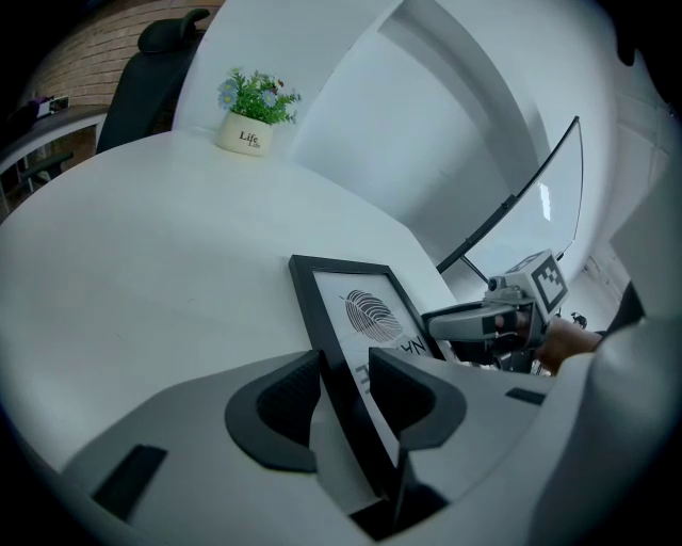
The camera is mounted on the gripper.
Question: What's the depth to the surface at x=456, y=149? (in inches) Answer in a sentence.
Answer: From where the picture was taken, the surface at x=456, y=149 is about 20.7 in away.

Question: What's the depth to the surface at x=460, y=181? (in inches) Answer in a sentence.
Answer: From where the picture was taken, the surface at x=460, y=181 is about 25.1 in away.

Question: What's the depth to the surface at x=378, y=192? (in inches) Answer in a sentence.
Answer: From where the picture was taken, the surface at x=378, y=192 is about 26.3 in away.

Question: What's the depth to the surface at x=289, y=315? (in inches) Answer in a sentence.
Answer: From where the picture was taken, the surface at x=289, y=315 is about 4.7 in away.

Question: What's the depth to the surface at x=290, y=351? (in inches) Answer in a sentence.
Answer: From where the picture was taken, the surface at x=290, y=351 is about 4.0 in away.

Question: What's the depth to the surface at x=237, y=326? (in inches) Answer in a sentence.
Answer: From where the picture was taken, the surface at x=237, y=326 is about 3.6 in away.

